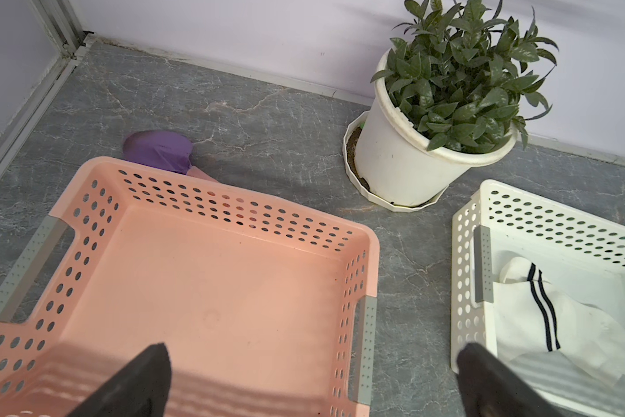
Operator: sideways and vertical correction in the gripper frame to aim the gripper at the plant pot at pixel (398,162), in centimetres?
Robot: right 10.5 cm, down 3.8 cm
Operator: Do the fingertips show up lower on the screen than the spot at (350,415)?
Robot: no
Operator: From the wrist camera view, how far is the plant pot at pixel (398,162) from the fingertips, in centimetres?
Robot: 28.3 cm
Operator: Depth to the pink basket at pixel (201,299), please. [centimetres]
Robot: 32.3 cm
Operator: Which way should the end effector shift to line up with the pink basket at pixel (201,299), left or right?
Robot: left
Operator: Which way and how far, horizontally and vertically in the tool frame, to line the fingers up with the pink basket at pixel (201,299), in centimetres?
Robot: left 11.5 cm, down 15.5 cm
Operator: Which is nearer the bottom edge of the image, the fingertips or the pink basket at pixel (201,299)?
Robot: the fingertips
